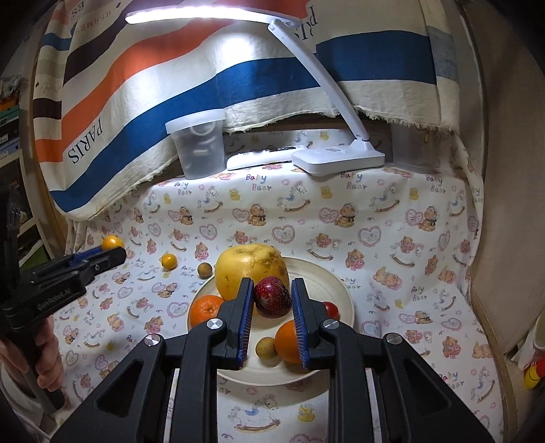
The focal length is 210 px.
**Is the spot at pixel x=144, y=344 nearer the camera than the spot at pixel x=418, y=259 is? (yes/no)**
Yes

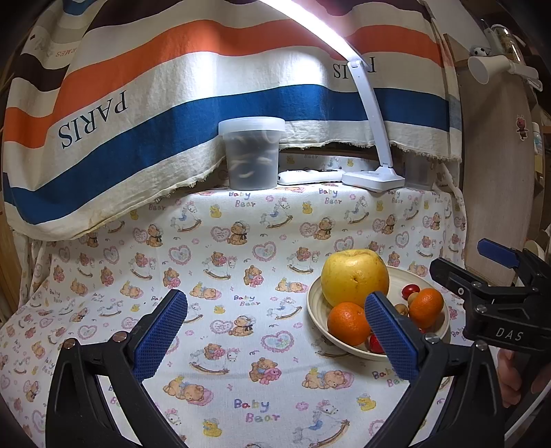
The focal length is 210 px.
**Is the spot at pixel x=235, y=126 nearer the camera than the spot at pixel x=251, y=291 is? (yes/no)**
Yes

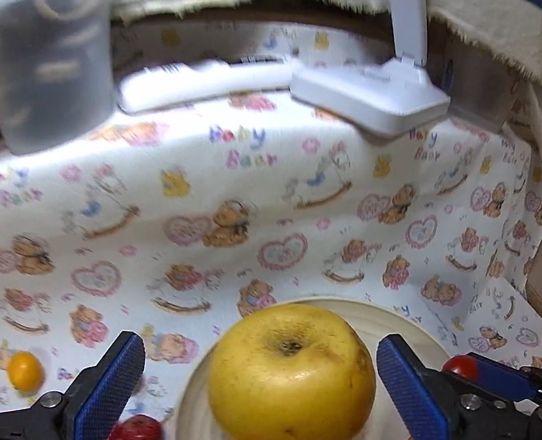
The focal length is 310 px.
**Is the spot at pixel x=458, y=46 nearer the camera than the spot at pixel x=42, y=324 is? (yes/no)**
No

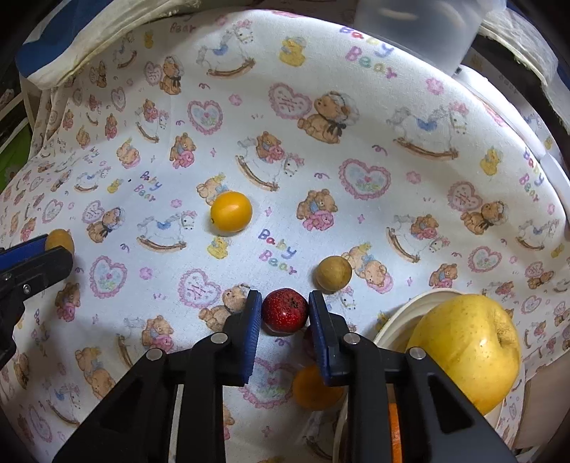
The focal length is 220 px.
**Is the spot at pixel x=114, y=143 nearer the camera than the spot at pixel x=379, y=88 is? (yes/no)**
No

